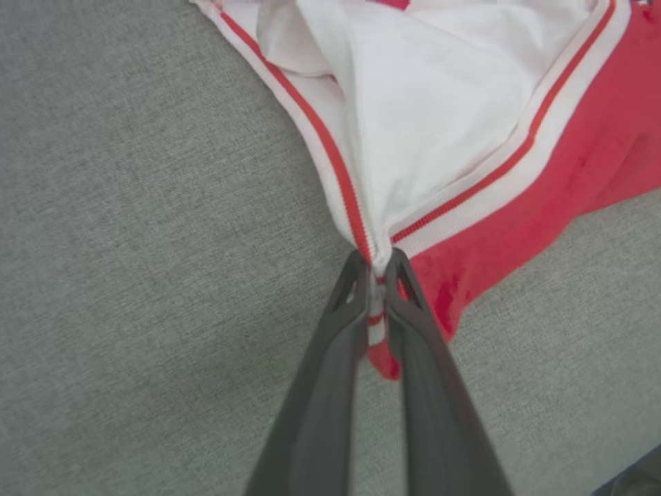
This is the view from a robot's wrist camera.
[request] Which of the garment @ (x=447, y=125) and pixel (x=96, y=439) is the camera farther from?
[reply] Pixel (x=96, y=439)
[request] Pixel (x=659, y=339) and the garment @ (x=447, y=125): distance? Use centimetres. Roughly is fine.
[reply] 16 cm
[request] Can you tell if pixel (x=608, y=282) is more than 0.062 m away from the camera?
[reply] Yes
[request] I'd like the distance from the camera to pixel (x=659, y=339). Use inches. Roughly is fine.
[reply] 6 in
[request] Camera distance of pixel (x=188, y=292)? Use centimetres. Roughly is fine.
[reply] 14 cm
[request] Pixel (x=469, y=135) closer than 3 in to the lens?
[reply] No
